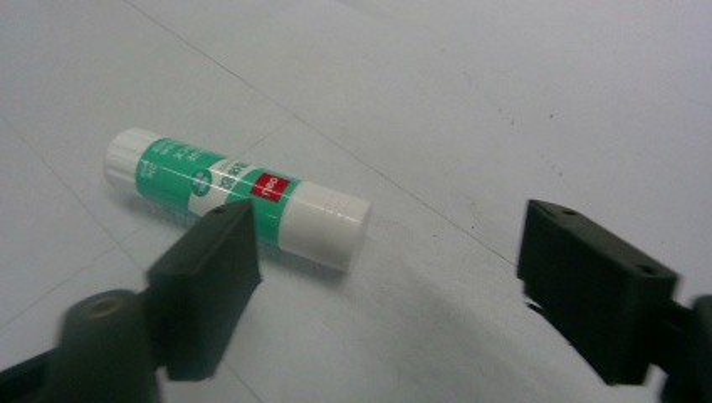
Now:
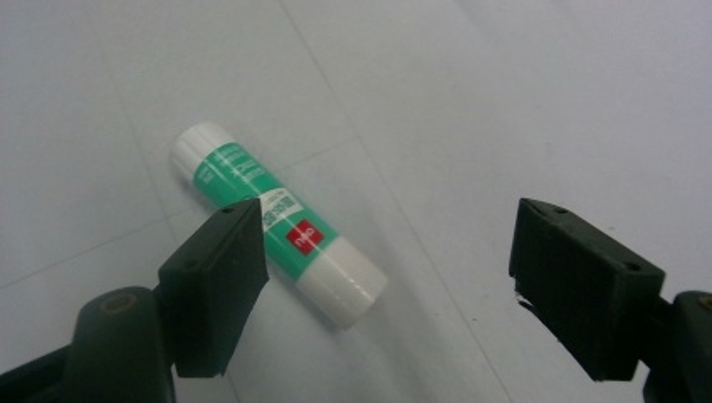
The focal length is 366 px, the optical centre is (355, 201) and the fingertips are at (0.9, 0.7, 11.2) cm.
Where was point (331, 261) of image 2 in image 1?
[302, 201]
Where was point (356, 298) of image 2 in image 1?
[343, 224]
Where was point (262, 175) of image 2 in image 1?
[205, 153]
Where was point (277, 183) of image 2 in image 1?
[225, 157]
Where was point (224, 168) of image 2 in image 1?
[164, 157]
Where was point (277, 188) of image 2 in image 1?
[226, 158]
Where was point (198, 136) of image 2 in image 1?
[129, 138]
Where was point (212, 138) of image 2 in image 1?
[143, 136]
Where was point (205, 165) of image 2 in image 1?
[143, 163]
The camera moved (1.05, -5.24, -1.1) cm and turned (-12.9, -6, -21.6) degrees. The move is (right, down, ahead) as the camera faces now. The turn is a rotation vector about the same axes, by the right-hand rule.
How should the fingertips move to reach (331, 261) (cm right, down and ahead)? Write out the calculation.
In image 1: (302, 201)
Lens distortion: small
Without the rotation = (302, 201) rotated by (12.9, 6, 21.6) degrees = (358, 106)
Parallax in y = 106 - 261 = -155 px
Pixels from centre = 106 - 201 = -95 px
Depth = (focal length × move down - pixels from centre × move ahead) / parallax = (366 × (-5.24) - (-95) × (-1.1)) / (-155) = (-1917.84 - 104.5) / (-155) = -2022.34 / (-155) = 13.0 cm
Right of the camera = (x - centre x) × depth / focal length = (331 - 355) × 13.0 / 366 = -0.9 cm
Down from the camera = (y - centre y) × depth / focal length = (261 - 201) × 13.0 / 366 = 2.1 cm
Offset = (right, down, depth) - fingertips = (-0.9, 2.1, 13.0) - (0.9, 0.7, 11.2) = (-1.8, 1.4, 1.8) cm
Between the fingers? no
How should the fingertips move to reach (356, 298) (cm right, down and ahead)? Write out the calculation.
In image 1: (343, 224)
Lens distortion: small
Without the rotation = (343, 224) rotated by (12.9, 6, 21.6) degrees = (389, 144)
Parallax in y = 144 - 298 = -154 px
Pixels from centre = 144 - 201 = -57 px
Depth = (focal length × move down - pixels from centre × move ahead) / parallax = (366 × (-5.24) - (-57) × (-1.1)) / (-154) = (-1917.84 - 62.7) / (-154) = -1980.54 / (-154) = 12.9 cm
Right of the camera = (x - centre x) × depth / focal length = (356 - 355) × 12.9 / 366 = 0.0 cm
Down from the camera = (y - centre y) × depth / focal length = (298 - 201) × 12.9 / 366 = 3.4 cm
Offset = (right, down, depth) - fingertips = (0.0, 3.4, 12.9) - (0.9, 0.7, 11.2) = (-0.9, 2.7, 1.7) cm
Between the fingers? no
